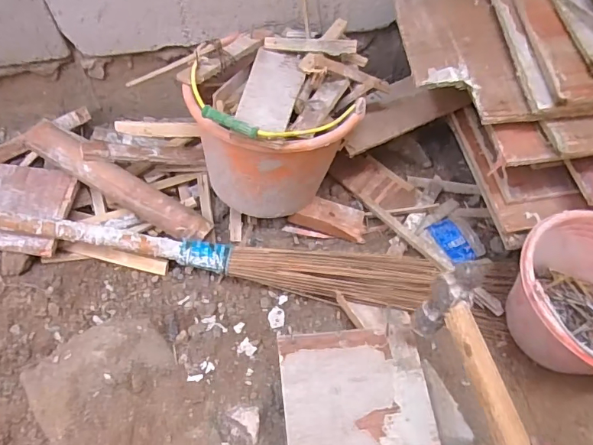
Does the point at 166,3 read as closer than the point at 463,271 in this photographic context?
No

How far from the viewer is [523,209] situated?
77.3 cm

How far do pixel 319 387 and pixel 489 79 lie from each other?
52.0cm

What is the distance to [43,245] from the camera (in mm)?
811

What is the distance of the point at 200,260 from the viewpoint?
0.791m

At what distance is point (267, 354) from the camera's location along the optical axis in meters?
0.760

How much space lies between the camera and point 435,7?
80.6 cm

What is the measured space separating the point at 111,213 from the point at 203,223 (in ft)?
0.636

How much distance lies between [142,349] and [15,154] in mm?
501

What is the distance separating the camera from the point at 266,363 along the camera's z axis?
2.462ft

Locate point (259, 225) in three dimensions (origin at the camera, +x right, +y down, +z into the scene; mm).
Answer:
(-73, 5, 913)

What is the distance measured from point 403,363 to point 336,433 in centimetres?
13.1

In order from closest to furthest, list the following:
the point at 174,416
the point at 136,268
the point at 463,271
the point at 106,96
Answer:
the point at 463,271 < the point at 174,416 < the point at 136,268 < the point at 106,96

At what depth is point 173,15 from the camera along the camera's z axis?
0.846 m

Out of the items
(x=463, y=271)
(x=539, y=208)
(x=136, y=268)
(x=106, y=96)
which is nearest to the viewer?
(x=463, y=271)

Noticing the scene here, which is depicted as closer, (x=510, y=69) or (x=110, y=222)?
(x=510, y=69)

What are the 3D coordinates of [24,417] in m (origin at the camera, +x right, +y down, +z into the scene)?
(-0.409, 0.293, 0.698)

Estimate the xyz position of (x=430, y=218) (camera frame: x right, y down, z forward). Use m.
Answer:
(0.265, -0.008, 0.917)

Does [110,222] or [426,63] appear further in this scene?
[110,222]

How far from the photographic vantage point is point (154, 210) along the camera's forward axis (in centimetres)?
82.6

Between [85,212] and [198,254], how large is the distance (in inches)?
10.77

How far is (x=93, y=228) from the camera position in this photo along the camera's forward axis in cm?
79.0
